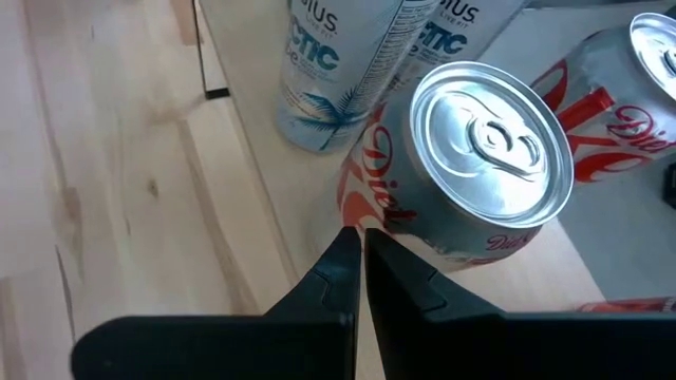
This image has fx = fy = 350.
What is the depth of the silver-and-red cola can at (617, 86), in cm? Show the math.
True span ≈ 6.1 cm
Opposite edges: (595, 34), (649, 161)
Apparent span = √((649 - 595)² + (161 - 34)²) = 138 px
Depth = focal length · true span / apparent span = 350 · 6.1 / 138 = 15.5 cm
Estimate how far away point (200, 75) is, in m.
0.385
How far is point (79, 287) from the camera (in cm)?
28.3
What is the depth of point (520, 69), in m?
1.828
